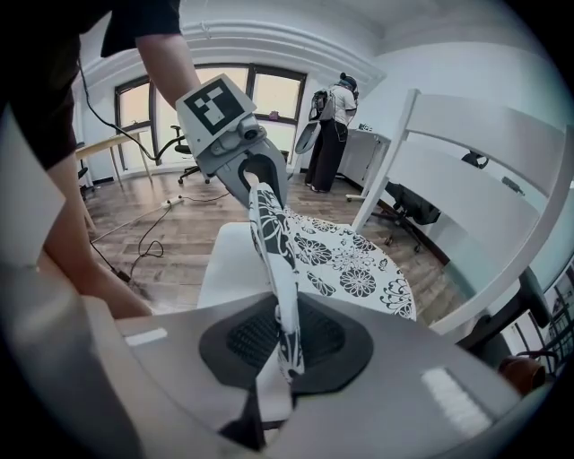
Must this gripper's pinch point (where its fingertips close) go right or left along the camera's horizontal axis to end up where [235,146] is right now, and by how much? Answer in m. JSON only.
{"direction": "left", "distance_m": 0.065}

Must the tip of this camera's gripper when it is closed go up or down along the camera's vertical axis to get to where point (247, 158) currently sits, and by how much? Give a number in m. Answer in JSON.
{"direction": "up", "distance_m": 0.155}

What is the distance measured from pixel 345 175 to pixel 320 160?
1.141 metres

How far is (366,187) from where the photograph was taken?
5.665 feet

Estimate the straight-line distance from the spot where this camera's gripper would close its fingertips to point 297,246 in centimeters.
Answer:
19.9

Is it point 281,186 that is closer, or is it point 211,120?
point 211,120

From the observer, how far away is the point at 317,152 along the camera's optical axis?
165.2 cm

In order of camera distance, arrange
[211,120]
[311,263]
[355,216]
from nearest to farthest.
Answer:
[211,120]
[311,263]
[355,216]

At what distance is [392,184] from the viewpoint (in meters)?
1.112

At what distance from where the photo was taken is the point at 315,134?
139.7 cm

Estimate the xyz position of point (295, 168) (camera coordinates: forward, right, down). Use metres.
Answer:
(2.376, 0.098, -1.108)

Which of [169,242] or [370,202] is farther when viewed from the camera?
[169,242]

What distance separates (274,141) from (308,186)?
114.1 centimetres

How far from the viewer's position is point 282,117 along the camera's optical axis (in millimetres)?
1984

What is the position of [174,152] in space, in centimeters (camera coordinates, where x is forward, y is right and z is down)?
(177.6, -205.1, -133.4)

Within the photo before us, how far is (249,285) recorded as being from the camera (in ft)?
0.698

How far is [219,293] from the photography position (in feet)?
0.600

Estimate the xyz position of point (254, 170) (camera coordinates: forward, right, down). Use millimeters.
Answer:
(217, -61, -98)

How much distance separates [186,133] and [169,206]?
1430mm

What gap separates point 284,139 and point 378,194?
8.122 ft

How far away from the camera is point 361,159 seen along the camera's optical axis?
201.6 centimetres

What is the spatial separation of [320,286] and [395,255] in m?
1.174

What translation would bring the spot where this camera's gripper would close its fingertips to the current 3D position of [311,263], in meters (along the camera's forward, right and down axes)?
(0.162, 0.051, 0.019)

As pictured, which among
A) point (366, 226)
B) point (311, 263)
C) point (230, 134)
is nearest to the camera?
point (230, 134)

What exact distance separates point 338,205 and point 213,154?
1576 mm

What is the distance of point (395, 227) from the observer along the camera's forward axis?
4.501 ft

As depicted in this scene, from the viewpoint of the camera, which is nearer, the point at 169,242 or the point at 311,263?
the point at 311,263
